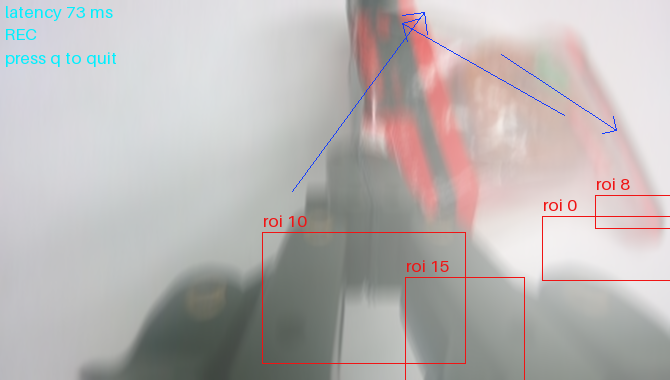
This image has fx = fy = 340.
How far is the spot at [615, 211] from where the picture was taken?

The spot at [615, 211] has a depth from the camera of 0.142 m.

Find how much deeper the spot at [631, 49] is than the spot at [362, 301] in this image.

The spot at [631, 49] is farther from the camera than the spot at [362, 301] by 0.078 m.

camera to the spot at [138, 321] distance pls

From where the picture was taken, the spot at [138, 321] is about 0.103 m away.

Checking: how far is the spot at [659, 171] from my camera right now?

In this image, the depth of the spot at [659, 171] is roughly 0.162 m.

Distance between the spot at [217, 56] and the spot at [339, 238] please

The distance of the spot at [217, 56] from the spot at [339, 238] is about 0.110 m.

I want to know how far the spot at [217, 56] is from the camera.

From where the picture was taken, the spot at [217, 56] is about 0.145 m away.

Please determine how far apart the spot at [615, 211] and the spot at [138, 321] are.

The segment joining the spot at [615, 211] and the spot at [138, 321] has a length of 0.184 m.

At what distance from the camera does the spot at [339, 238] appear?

The range from the camera to the spot at [339, 238] is 0.076 m.

